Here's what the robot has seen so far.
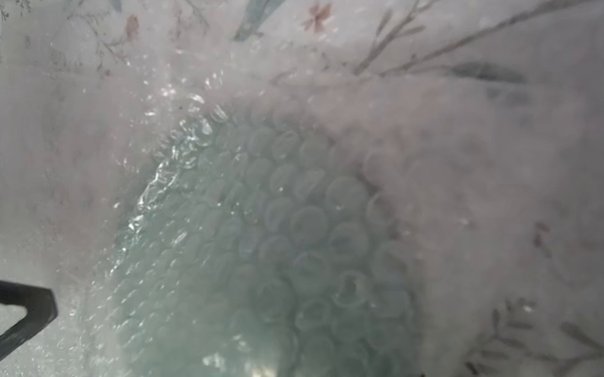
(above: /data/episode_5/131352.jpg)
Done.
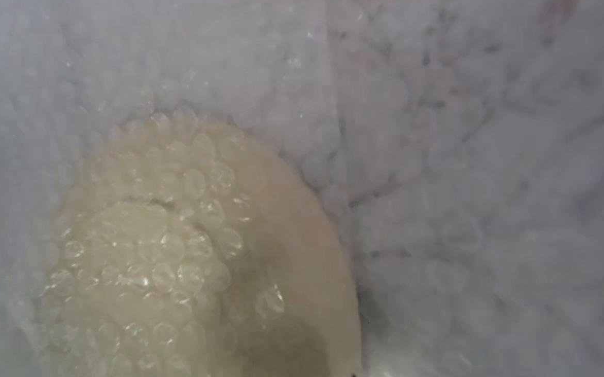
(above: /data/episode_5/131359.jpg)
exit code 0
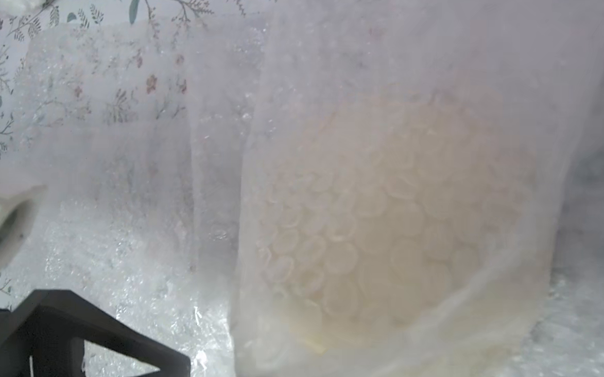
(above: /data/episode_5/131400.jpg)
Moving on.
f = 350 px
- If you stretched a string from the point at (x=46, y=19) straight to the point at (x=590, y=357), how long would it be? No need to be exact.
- Roughly 606 mm
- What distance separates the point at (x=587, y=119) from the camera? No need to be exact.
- Roughly 184 mm
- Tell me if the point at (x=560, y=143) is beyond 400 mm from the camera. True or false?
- False
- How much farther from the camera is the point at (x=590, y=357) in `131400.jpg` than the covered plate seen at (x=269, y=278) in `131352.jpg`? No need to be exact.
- 31 mm
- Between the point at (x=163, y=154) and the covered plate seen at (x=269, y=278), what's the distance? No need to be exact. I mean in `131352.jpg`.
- Roughly 85 mm
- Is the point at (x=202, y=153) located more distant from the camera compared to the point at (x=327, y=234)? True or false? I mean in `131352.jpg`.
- True
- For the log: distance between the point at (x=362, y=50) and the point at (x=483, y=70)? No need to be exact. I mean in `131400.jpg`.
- Roughly 70 mm
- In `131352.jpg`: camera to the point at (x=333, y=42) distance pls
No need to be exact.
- Roughly 128 mm
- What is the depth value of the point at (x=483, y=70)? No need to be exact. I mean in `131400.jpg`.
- Roughly 203 mm
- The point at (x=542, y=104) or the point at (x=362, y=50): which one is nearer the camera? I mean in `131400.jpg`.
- The point at (x=542, y=104)
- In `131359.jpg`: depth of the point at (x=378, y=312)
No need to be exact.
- Roughly 118 mm
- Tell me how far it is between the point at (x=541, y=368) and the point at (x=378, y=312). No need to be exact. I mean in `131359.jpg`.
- Roughly 44 mm
